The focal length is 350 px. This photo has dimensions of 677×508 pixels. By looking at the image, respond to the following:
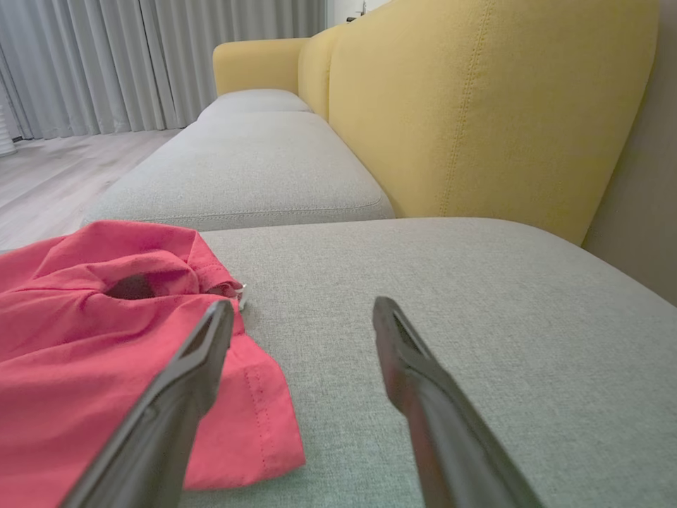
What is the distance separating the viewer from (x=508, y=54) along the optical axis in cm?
50.0

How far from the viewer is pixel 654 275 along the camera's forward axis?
572 mm

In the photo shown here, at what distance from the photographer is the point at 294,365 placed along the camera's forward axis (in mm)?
209

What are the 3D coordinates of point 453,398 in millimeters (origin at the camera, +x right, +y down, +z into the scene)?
(23, 30, 72)

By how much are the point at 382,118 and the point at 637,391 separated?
0.71m

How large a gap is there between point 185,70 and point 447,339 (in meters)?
3.71

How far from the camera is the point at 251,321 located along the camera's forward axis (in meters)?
0.24

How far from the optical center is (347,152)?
0.86 m

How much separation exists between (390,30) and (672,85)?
19.34 inches

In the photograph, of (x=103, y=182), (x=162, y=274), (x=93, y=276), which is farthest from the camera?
(x=103, y=182)

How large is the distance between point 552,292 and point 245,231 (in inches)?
12.23

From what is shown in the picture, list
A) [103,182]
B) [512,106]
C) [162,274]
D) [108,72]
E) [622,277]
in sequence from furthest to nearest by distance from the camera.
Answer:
[108,72], [103,182], [512,106], [622,277], [162,274]

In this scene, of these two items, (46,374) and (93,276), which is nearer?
(46,374)

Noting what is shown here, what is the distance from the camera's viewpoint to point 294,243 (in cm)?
36.9

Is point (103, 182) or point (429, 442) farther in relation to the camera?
point (103, 182)

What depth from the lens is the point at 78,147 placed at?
2669 mm

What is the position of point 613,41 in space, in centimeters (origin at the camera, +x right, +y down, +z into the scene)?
(36.8, -28.4, 51.0)

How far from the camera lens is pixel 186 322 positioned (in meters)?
0.19

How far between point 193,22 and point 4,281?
361.9 centimetres

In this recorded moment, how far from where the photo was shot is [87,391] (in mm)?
142

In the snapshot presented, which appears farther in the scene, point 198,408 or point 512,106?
point 512,106

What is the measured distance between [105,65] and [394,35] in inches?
133.35

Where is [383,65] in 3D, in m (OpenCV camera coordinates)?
(0.096, -0.410, 0.802)
